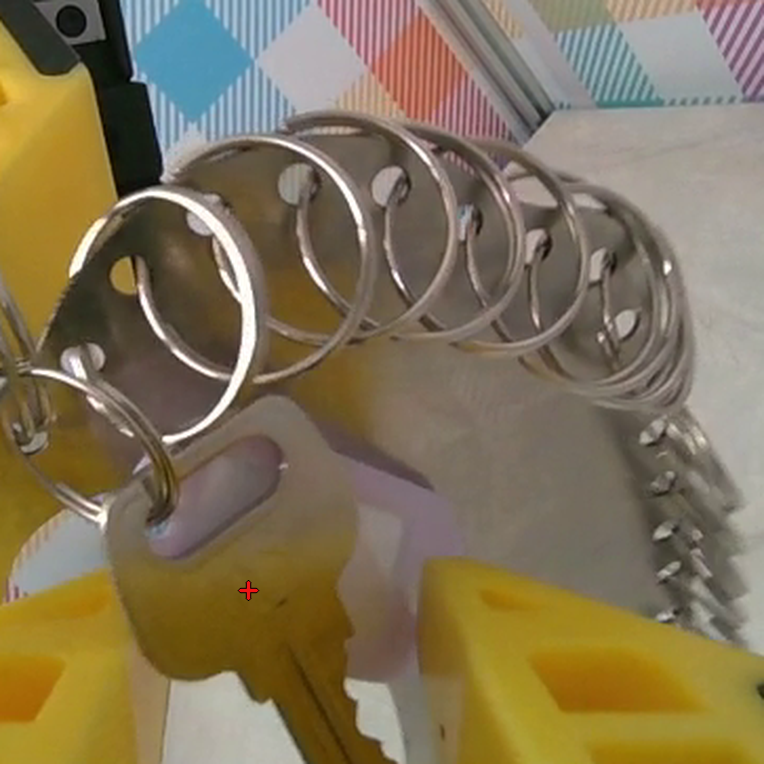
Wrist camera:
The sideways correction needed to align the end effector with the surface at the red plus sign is 0.004 meters left.
